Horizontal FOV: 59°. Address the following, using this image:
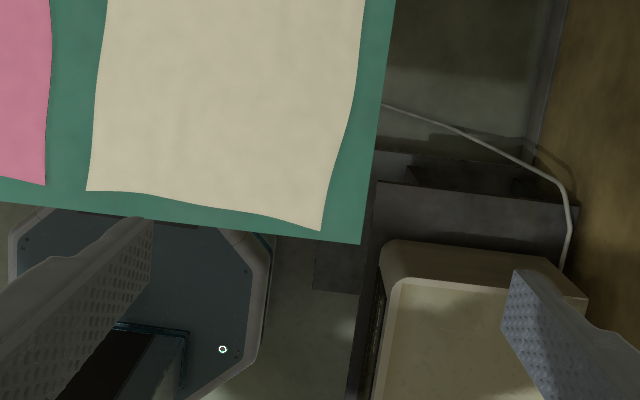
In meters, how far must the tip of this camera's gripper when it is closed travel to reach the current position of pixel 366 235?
1.12

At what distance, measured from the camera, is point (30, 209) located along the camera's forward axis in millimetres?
1443

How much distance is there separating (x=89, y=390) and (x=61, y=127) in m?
0.60

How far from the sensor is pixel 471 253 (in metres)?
1.02

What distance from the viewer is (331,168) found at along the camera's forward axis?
1.927 ft

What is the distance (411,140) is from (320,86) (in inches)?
33.25

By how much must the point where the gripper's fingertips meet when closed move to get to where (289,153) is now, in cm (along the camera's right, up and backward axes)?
(-3.5, 7.5, -37.8)

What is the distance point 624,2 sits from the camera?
3.250ft

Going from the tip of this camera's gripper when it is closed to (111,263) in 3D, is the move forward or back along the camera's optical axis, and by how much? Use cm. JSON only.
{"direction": "back", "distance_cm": 4.4}

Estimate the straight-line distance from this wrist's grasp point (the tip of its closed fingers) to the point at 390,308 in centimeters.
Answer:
70.2

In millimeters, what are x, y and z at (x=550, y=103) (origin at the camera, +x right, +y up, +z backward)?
(509, 213, -1261)

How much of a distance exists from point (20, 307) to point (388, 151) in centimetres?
117.1

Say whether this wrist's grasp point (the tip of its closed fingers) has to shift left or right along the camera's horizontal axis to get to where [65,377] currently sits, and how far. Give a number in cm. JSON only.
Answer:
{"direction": "left", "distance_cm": 6.6}

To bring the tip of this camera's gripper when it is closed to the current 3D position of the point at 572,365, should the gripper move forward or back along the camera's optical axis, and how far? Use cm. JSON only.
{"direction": "back", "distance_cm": 5.4}

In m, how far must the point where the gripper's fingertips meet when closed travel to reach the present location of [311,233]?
0.40

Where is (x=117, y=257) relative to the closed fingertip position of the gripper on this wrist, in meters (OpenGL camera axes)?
(-0.063, 0.010, 0.039)

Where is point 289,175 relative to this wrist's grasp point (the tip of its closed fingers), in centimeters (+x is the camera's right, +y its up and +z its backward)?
(-3.5, 5.2, -38.4)

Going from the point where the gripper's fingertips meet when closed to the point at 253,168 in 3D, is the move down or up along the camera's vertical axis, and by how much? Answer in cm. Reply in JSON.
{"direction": "up", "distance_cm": 6.0}

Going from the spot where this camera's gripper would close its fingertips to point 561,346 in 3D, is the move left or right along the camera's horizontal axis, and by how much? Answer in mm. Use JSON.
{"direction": "right", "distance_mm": 64}

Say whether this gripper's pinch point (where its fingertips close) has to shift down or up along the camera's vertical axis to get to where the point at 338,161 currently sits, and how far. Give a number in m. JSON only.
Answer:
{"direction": "up", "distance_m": 0.067}
